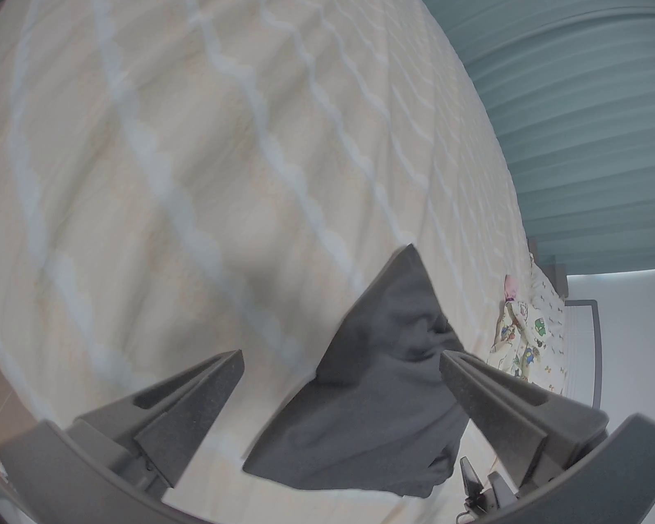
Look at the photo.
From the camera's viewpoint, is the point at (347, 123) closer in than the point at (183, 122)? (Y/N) N.
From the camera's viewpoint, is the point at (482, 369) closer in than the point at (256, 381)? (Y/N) Y.
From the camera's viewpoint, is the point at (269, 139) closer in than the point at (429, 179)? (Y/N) Y.
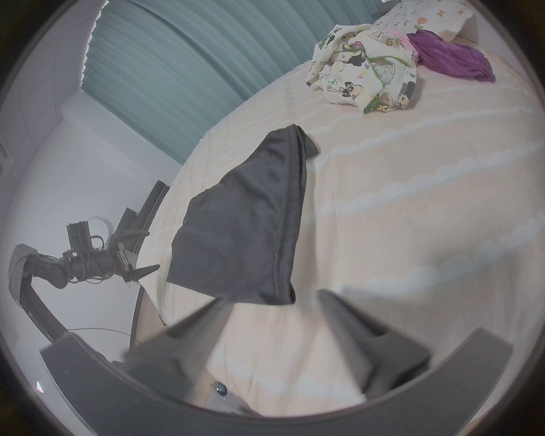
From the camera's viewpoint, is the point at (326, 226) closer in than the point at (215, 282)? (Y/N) Y.
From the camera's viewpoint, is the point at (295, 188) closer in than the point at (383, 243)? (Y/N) N.
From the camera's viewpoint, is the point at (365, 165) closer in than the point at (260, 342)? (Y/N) N.
